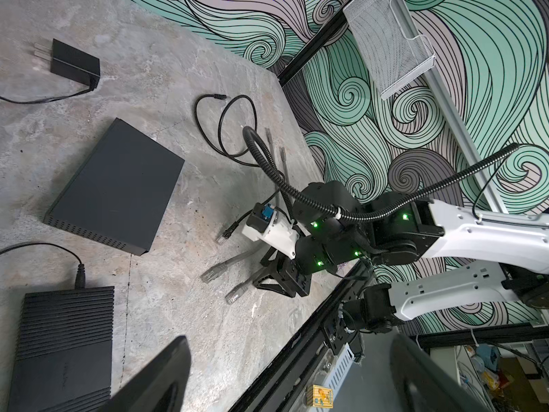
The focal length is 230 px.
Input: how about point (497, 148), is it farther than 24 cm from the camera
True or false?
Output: true
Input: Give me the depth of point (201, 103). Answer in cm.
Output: 52.5 cm
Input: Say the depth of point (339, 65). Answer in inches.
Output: 31.9 in
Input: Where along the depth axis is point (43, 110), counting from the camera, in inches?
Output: 12.3 in
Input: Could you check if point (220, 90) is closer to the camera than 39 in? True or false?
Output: true
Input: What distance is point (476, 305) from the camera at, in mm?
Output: 651 mm
